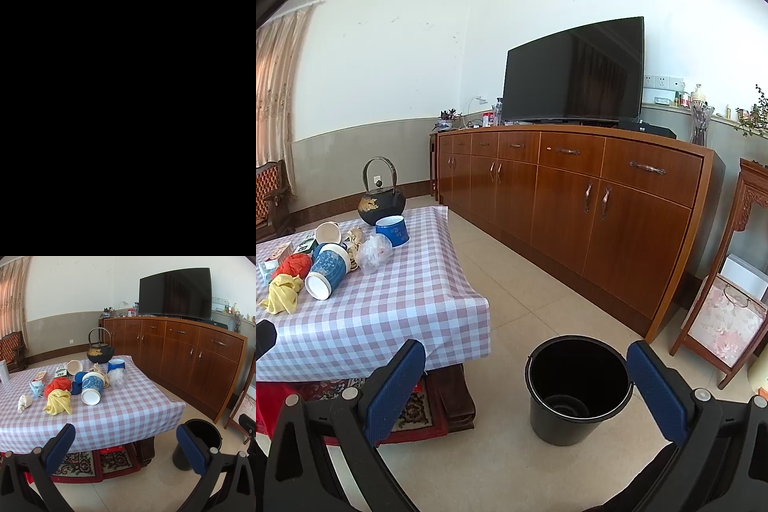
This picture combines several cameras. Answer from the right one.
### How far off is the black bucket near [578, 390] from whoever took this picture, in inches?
23.9 in

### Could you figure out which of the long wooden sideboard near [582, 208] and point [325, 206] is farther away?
point [325, 206]

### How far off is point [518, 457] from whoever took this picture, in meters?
0.464 m

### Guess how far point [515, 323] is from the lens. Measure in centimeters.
94.6 cm

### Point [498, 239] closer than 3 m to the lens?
yes

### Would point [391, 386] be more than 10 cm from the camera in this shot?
no

